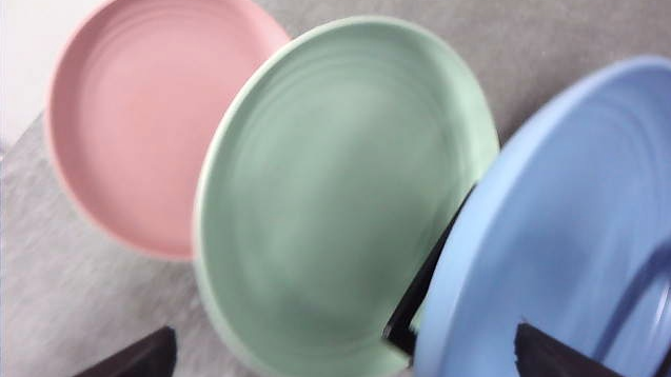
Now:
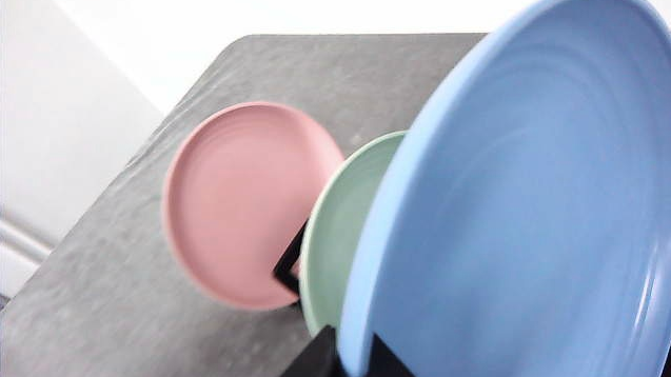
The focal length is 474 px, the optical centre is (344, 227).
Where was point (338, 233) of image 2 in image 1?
[260, 171]
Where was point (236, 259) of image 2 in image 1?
[159, 196]
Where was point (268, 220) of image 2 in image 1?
[202, 146]
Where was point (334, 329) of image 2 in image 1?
on the gripper
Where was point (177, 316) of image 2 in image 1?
[112, 258]
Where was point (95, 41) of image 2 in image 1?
out of view
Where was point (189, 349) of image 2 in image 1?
[121, 298]
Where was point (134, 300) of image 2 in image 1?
[68, 235]
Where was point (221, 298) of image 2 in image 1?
[135, 247]
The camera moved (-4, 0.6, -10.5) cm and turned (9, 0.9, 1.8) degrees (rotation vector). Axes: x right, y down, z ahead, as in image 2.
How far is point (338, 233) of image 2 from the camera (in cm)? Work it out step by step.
Match in image 1: (260, 171)
Lens distortion: small
With the camera's turn undone = (260, 171) rotated by (-9, -0.9, -1.8) degrees = (252, 248)
Parallax in x = 252 - 338 = -86 px
Pixels from centre = 252 - 344 = -92 px
Depth = (focal length × move right - pixels from centre × move ahead) / parallax = (474 × (-4) - (-92) × (-10.5)) / (-86) = (-1896 - 966) / (-86) = -2862 / (-86) = 33.3 cm
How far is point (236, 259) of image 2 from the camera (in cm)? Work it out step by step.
Match in image 1: (159, 196)
Lens distortion: small
With the camera's turn undone = (159, 196) rotated by (-9, -0.9, -1.8) degrees = (150, 277)
Parallax in x = 150 - 236 = -86 px
Pixels from centre = 150 - 344 = -194 px
Depth = (focal length × move right - pixels from centre × move ahead) / parallax = (474 × (-4) - (-194) × (-10.5)) / (-86) = (-1896 - 2037) / (-86) = -3933 / (-86) = 45.7 cm
